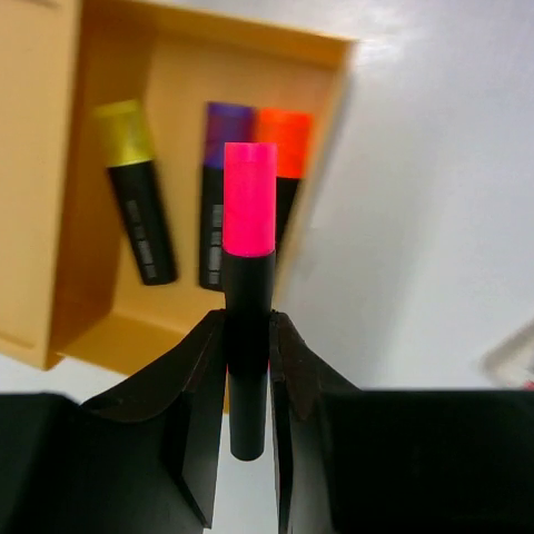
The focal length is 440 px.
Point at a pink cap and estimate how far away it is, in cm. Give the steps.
Location: (250, 161)
Edges: (248, 256), (250, 143)
Apparent size = sqrt((250 - 248)**2 + (256 - 143)**2) = 113 px
Physical size ~ 3.0 cm
Depth = focal length * physical size / apparent size = 440 * 3.0 / 113 = 11.7 cm
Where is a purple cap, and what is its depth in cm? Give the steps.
Location: (230, 121)
Edges: (206, 134), (252, 137)
Apparent size = sqrt((252 - 206)**2 + (137 - 134)**2) = 46 px
Physical size ~ 2.4 cm
Depth = focal length * physical size / apparent size = 440 * 2.4 / 46 = 23.0 cm
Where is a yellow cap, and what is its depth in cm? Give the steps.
Location: (126, 144)
Edges: (116, 103), (131, 162)
Apparent size = sqrt((131 - 116)**2 + (162 - 103)**2) = 61 px
Physical size ~ 3.1 cm
Depth = focal length * physical size / apparent size = 440 * 3.1 / 61 = 22.4 cm
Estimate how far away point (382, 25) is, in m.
0.207
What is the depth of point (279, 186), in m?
0.225
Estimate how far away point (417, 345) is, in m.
0.256
